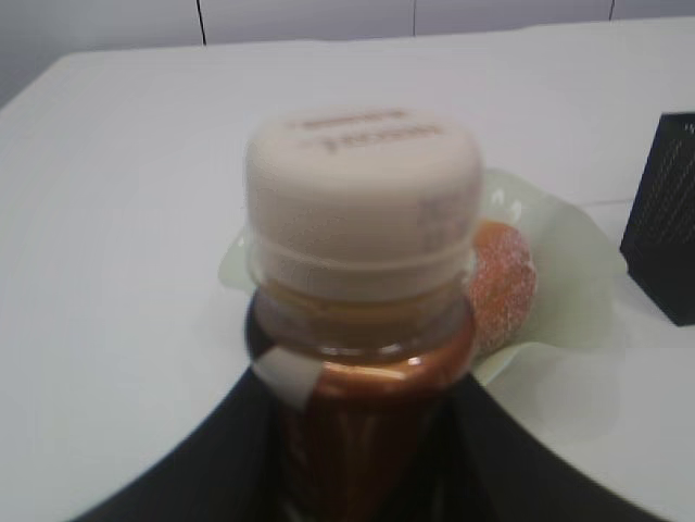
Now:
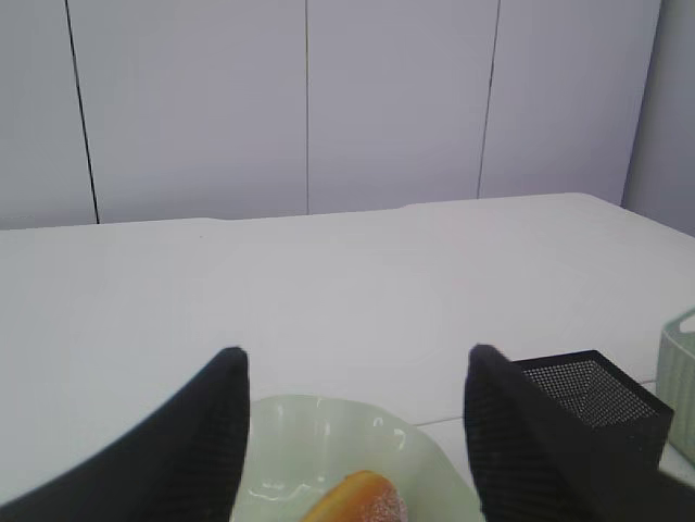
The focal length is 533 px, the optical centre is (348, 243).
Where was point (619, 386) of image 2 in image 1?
out of view
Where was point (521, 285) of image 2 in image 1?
[660, 95]
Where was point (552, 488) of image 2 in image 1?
on the gripper
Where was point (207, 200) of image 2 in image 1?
[308, 20]
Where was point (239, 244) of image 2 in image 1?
[342, 59]
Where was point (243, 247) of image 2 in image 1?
[347, 61]
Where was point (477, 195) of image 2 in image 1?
[608, 15]
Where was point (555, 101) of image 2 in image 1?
out of view
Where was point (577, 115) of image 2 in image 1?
out of view
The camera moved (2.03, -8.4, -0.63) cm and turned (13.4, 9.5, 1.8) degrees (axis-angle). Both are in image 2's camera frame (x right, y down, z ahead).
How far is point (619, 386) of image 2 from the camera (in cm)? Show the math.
Same point in image 1: out of view, so can't triangulate
Depth by eye ~ 36.0 cm
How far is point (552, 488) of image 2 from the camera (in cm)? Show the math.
Same point in image 1: it moves with the camera, so can't triangulate
Depth by eye ~ 7.4 cm
